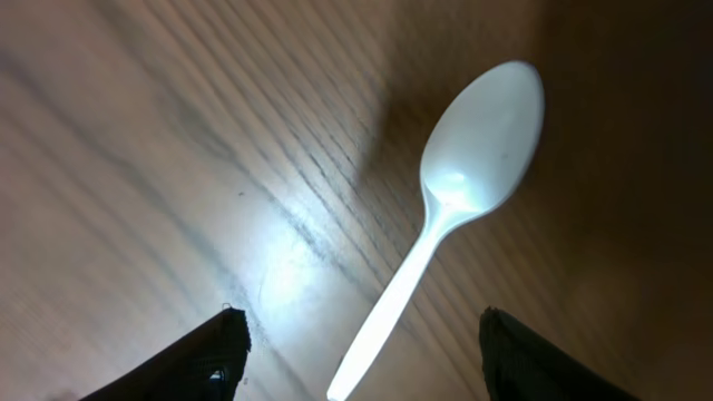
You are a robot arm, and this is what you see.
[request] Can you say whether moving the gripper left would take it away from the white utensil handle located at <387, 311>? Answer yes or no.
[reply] yes
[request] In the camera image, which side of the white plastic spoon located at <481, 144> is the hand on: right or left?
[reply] left
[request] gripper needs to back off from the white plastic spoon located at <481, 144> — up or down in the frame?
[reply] down
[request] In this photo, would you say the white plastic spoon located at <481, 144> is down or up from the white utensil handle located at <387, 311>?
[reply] up
